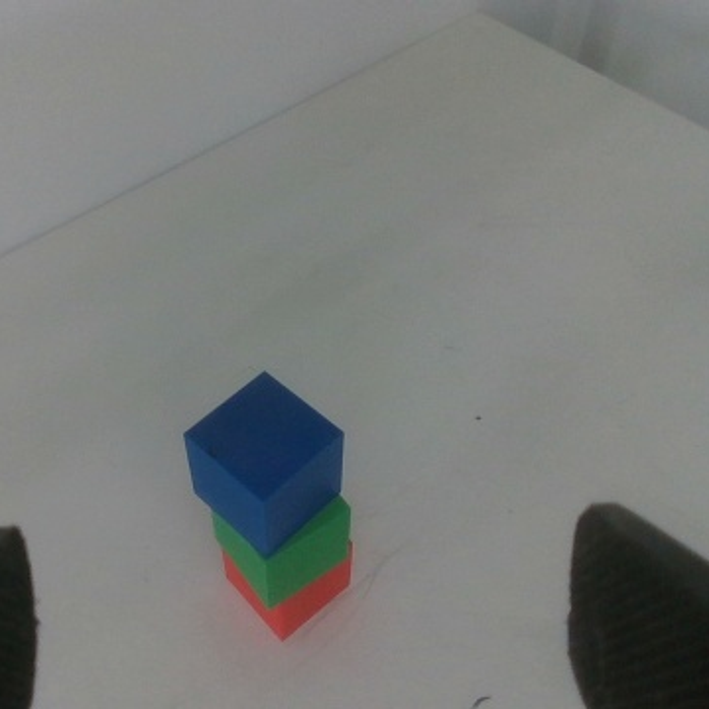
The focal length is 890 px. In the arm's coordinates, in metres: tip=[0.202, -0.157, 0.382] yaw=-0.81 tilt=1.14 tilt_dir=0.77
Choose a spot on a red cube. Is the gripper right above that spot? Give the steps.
Red cube: at (298, 611)
Going straight down, the gripper lands: below the picture
Offset right in the picture ≈ -0.012 m
Offset up in the picture ≈ 0.162 m
Picture right, in the arm's axes = (cos(yaw), sin(yaw)) = (cos(-0.81), sin(-0.81)) = (0.689, -0.724)
Picture up, in the arm's axes = (-sin(yaw), cos(yaw)) = (0.724, 0.689)
Move = offset right * picture right + offset up * picture up = -0.012 * (0.689, -0.724) + 0.162 * (0.724, 0.689) = (0.109, 0.120) m
New position = tip + move = (0.202, -0.157) + (0.109, 0.120) = (0.311, -0.037) m
Distance to move = sqrt(0.109^2 + 0.120^2) = 0.162 m
Lined up (within 0.02 m)? 0.162 >= 0.02, so no
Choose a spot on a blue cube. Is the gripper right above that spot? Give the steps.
Blue cube: at (264, 457)
Going straight down, the gripper lands: below the picture
Offset right in the picture ≈ -0.019 m
Offset up in the picture ≈ 0.167 m
Picture right, in the arm's axes = (cos(yaw), sin(yaw)) = (cos(-0.81), sin(-0.81)) = (0.689, -0.724)
Picture up, in the arm's axes = (-sin(yaw), cos(yaw)) = (0.724, 0.689)
Move = offset right * picture right + offset up * picture up = -0.019 * (0.689, -0.724) + 0.167 * (0.724, 0.689) = (0.108, 0.129) m
New position = tip + move = (0.202, -0.157) + (0.108, 0.129) = (0.310, -0.028) m
Distance to move = sqrt(0.108^2 + 0.129^2) = 0.168 m
Lined up (within 0.02 m)? 0.168 >= 0.02, so no
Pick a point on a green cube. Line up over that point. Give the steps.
Green cube: at (288, 546)
Going straight down, the gripper lands: below the picture
Offset right in the picture ≈ -0.012 m
Offset up in the picture ≈ 0.155 m
Picture right, in the arm's axes = (cos(yaw), sin(yaw)) = (cos(-0.81), sin(-0.81)) = (0.689, -0.724)
Picture up, in the arm's axes = (-sin(yaw), cos(yaw)) = (0.724, 0.689)
Move = offset right * picture right + offset up * picture up = -0.012 * (0.689, -0.724) + 0.155 * (0.724, 0.689) = (0.104, 0.115) m
New position = tip + move = (0.202, -0.157) + (0.104, 0.115) = (0.306, -0.042) m
Distance to move = sqrt(0.104^2 + 0.115^2) = 0.155 m
Already lined up (within 0.02 m)? 0.155 >= 0.02, so no
